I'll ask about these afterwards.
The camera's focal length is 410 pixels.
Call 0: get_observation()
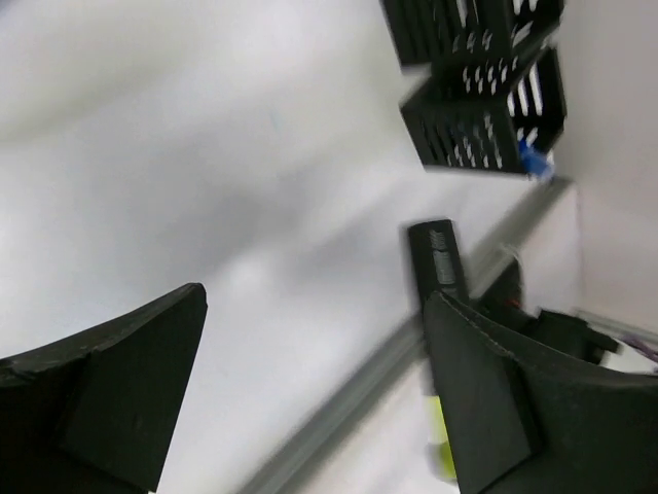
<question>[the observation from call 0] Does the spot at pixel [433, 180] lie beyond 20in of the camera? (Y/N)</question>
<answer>N.</answer>
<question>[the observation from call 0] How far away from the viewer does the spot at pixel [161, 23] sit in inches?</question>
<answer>9.3</answer>
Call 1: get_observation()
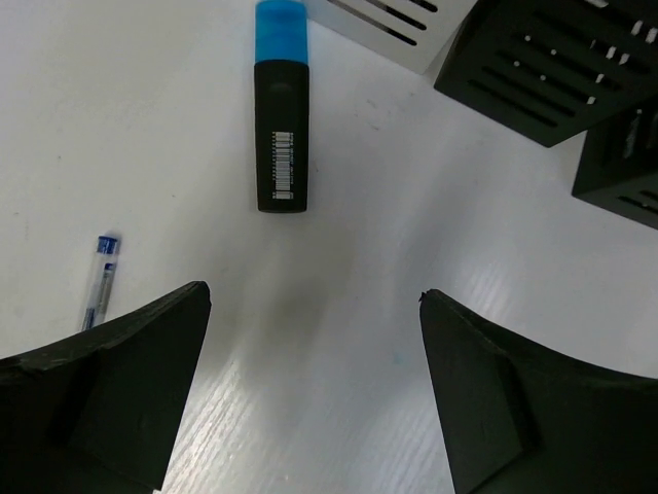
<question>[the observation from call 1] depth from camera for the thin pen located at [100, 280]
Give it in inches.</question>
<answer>7.6</answer>
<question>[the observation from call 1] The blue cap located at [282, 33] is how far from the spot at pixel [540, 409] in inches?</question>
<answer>7.6</answer>
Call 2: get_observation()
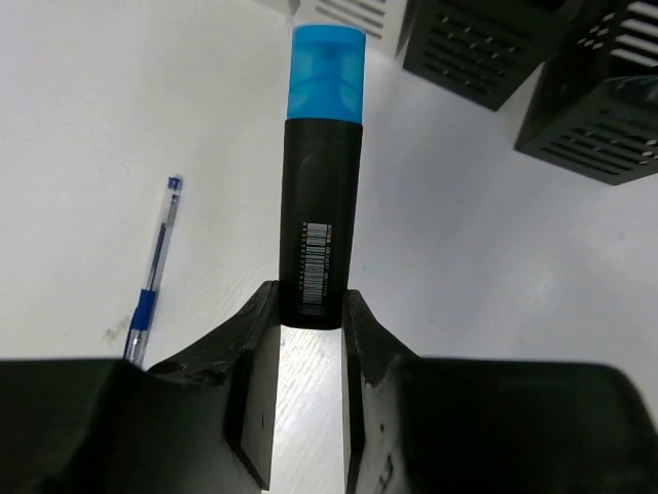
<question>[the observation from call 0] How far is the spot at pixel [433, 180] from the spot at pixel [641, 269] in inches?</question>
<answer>18.8</answer>
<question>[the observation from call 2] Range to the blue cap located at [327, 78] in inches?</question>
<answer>5.2</answer>
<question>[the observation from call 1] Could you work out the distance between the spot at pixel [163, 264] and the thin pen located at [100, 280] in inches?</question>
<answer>1.2</answer>
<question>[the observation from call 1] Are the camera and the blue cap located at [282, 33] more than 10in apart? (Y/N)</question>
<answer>N.</answer>
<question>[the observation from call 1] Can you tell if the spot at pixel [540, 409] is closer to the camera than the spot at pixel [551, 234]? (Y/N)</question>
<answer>Y.</answer>
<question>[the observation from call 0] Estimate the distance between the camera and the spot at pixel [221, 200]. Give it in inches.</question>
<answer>11.2</answer>
